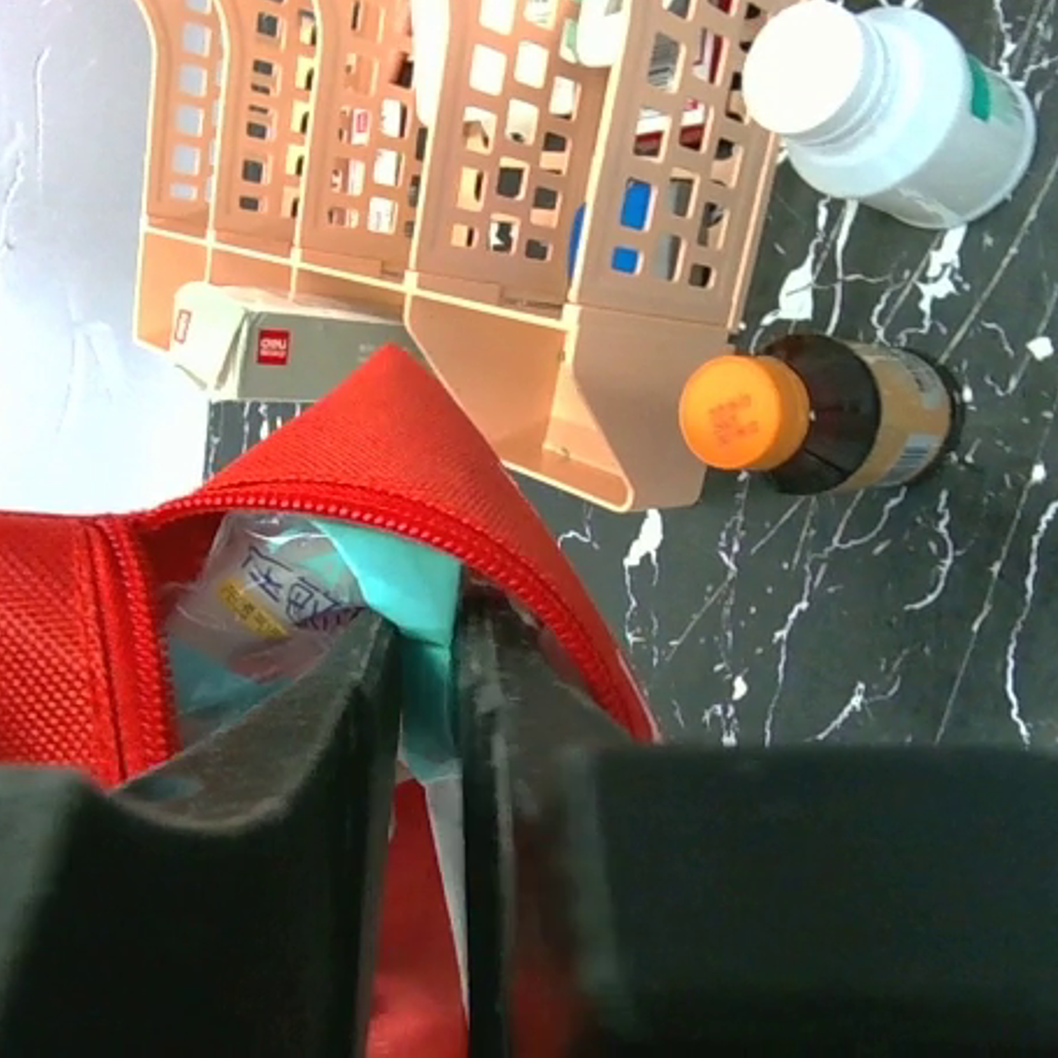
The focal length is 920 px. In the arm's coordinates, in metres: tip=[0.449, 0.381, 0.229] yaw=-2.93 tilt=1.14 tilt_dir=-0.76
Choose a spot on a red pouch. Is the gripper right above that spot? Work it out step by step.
Red pouch: at (33, 610)
Going straight down, the gripper lands at: (433, 611)
Offset right in the picture ≈ -0.006 m
Offset up in the picture ≈ 0.004 m
Picture right, in the arm's axes = (cos(yaw), sin(yaw)) = (cos(-2.93), sin(-2.93)) = (-0.978, -0.210)
Picture up, in the arm's axes = (-sin(yaw), cos(yaw)) = (0.210, -0.978)
Move = offset right × picture right + offset up × picture up = -0.006 × (-0.978, -0.210) + 0.004 × (0.210, -0.978) = (0.007, -0.003) m
New position = tip + move = (0.449, 0.381) + (0.007, -0.003) = (0.456, 0.378) m
Length of the move = √(0.007² + (-0.003)²) = 0.008 m
Lined up (within 0.02 m)? 0.008 < 0.02, so yes
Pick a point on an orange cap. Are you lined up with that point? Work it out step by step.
Orange cap: at (742, 408)
Going straight down, the gripper lands at: (433, 611)
Offset right in the picture ≈ -0.010 m, ignoring height (the point only appears right of the landing spot because of the viewpoint)
Offset up in the picture ≈ 0.039 m
Picture right, in the arm's axes = (cos(yaw), sin(yaw)) = (cos(-2.93), sin(-2.93)) = (-0.978, -0.210)
Picture up, in the arm's axes = (-sin(yaw), cos(yaw)) = (0.210, -0.978)
Move = offset right × picture right + offset up × picture up = -0.010 × (-0.978, -0.210) + 0.039 × (0.210, -0.978) = (0.018, -0.036) m
New position = tip + move = (0.449, 0.381) + (0.018, -0.036) = (0.467, 0.345) m
Length of the move = √(0.018² + (-0.036)²) = 0.040 m
Lined up (within 0.02 m)? 0.040 ≥ 0.02, so no
